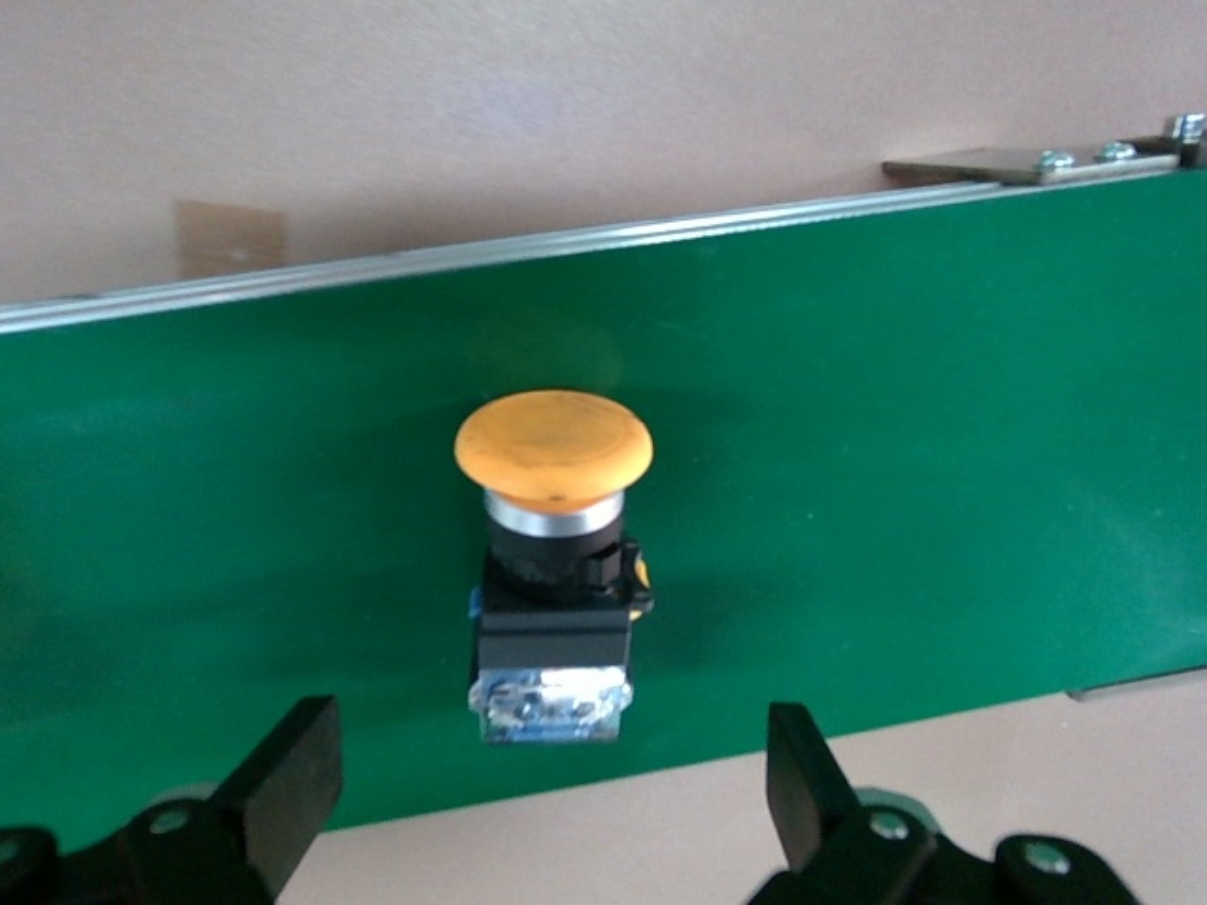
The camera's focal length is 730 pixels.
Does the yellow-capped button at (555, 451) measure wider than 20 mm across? Yes
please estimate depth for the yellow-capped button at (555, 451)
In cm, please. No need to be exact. 14 cm
